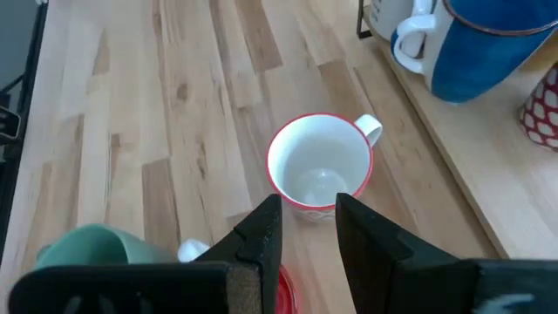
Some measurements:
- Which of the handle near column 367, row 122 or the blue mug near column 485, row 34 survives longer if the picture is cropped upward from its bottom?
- The blue mug
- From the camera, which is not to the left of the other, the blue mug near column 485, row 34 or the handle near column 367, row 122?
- The blue mug
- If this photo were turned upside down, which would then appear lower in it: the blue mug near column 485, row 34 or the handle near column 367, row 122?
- The blue mug
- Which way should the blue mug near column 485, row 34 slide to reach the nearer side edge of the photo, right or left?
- Right
